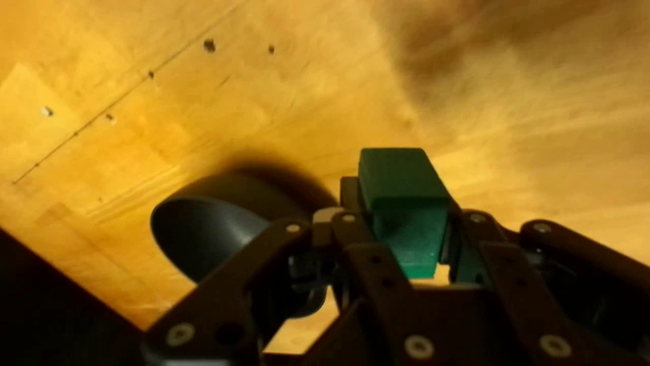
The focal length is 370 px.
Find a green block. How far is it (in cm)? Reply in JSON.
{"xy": [407, 199], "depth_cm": 13.3}
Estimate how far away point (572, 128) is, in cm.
23.4
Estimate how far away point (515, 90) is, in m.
0.232
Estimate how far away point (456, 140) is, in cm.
26.5
